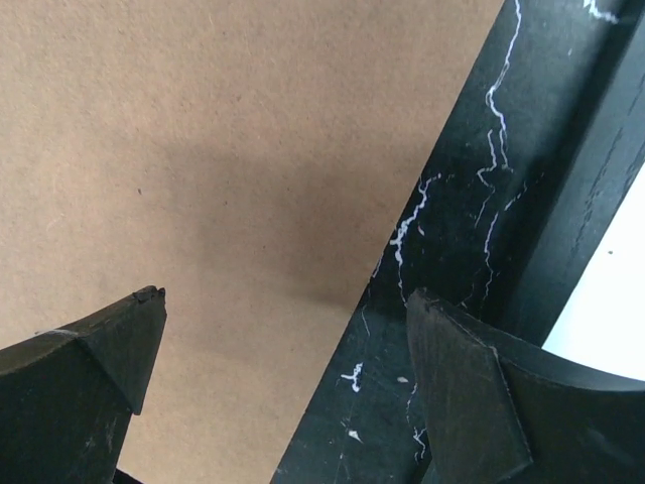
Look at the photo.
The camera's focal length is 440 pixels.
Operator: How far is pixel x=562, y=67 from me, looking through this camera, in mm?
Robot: 113 millimeters.
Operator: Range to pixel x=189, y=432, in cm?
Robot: 23.4 centimeters.
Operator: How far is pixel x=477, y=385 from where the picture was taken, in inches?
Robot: 3.6 inches.
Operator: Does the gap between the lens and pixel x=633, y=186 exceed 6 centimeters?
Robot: Yes.
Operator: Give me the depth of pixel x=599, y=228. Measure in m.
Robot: 0.121 meters.
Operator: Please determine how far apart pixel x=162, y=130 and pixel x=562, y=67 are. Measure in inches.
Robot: 5.0 inches.
